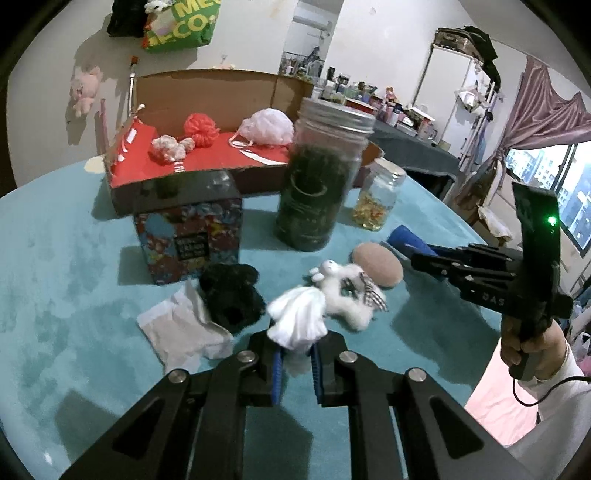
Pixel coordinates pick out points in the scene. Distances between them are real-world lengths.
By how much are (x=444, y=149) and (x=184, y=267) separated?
1886 millimetres

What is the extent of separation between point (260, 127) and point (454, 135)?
1.93 meters

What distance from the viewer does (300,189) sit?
168 millimetres

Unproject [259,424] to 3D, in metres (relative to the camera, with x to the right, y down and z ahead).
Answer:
(-0.020, 0.092, 0.098)

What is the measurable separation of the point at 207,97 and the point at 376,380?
1.559 feet

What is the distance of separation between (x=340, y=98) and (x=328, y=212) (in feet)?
4.08

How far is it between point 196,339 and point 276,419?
0.210 ft

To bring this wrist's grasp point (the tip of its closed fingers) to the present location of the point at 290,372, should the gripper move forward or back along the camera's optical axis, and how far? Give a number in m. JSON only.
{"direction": "back", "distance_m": 0.021}

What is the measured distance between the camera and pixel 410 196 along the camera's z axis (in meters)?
0.38

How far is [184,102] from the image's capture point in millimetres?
311

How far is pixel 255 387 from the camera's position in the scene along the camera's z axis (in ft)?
0.23

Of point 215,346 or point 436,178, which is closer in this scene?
point 215,346

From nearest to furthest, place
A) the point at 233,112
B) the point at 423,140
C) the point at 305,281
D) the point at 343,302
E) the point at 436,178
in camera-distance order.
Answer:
the point at 343,302, the point at 305,281, the point at 233,112, the point at 423,140, the point at 436,178

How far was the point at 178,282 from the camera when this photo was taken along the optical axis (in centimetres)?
15.1

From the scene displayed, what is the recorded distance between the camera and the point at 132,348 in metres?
0.11

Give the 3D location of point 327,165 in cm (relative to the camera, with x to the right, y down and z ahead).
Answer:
(2.2, -6.4, 15.0)

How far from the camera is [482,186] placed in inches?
63.09

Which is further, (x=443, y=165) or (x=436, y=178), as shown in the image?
(x=436, y=178)

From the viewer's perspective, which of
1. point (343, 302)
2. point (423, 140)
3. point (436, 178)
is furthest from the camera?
point (436, 178)

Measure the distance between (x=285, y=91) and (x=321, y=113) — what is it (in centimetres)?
37.2

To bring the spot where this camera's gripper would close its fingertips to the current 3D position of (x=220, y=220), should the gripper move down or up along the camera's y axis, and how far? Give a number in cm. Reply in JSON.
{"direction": "up", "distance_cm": 5.7}

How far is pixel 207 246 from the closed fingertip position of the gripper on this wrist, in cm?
7.3

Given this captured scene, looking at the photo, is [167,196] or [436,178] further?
[436,178]

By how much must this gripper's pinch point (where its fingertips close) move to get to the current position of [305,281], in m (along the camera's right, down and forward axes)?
(0.008, -0.014, 0.050)

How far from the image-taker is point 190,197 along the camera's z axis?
11.8 cm

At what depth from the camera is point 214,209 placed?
12.5 cm

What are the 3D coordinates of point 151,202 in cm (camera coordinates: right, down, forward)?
(-8.3, -3.1, 10.8)
